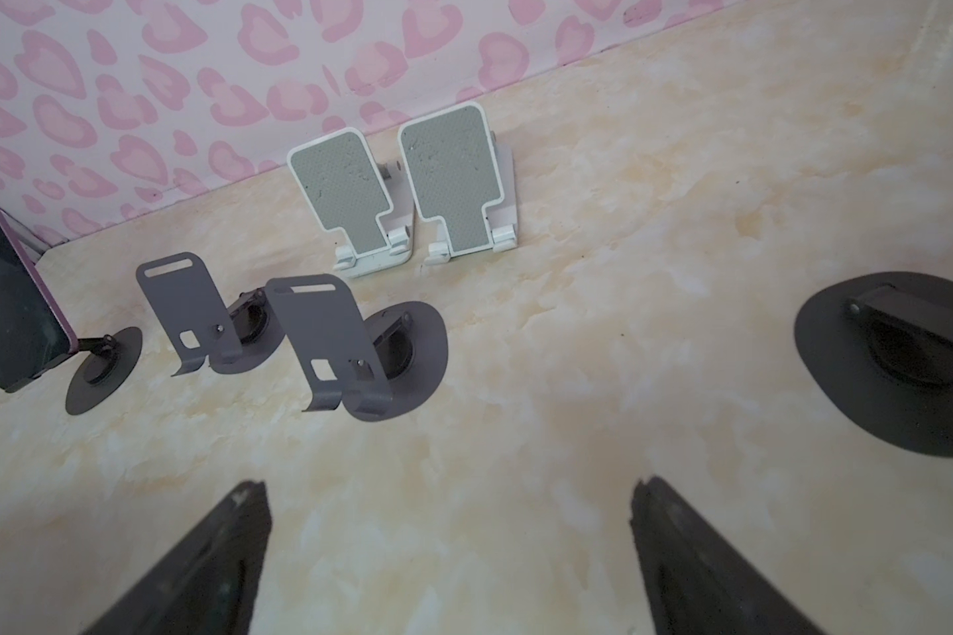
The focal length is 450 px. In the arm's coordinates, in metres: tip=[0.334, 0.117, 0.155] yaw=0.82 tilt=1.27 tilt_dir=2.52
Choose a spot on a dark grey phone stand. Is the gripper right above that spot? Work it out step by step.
Dark grey phone stand: pixel (372, 363)
Spot straight below the gripper: (573, 611)
Offset right in the picture ≈ -0.080 m
Offset up in the picture ≈ 0.102 m
Picture right, in the arm's axes = (cos(yaw), sin(yaw)) = (cos(0.82), sin(0.82)) = (0.682, 0.731)
Picture up, in the arm's axes = (-sin(yaw), cos(yaw)) = (-0.731, 0.682)
Move = offset right × picture right + offset up × picture up = -0.080 × (0.682, 0.731) + 0.102 × (-0.731, 0.682) = (-0.129, 0.011) m
New position = tip + move = (0.334, 0.117) + (-0.129, 0.011) = (0.205, 0.128) m
Length of the move = √((-0.129)² + 0.011²) = 0.129 m
Lined up (within 0.02 m)? 0.129 ≥ 0.02, so no
